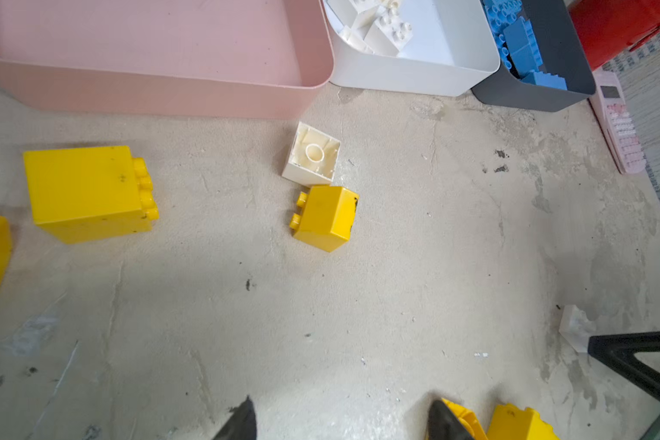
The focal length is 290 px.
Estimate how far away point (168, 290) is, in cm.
16.1
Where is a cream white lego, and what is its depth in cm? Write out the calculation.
Pixel: (313, 154)
Endpoints: (304, 185), (321, 132)
Size in pixels = √((321 - 304)² + (185 - 132)²) = 56 px
Physical size ≈ 3.6 cm
Distance from the camera = focal length × physical size / size in pixels = 290 × 3.6 / 56 = 18.6 cm
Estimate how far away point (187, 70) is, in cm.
19.3
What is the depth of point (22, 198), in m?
0.145
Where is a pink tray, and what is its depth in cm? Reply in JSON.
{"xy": [235, 57], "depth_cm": 20.9}
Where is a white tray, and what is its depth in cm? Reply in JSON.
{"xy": [462, 49], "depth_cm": 30.8}
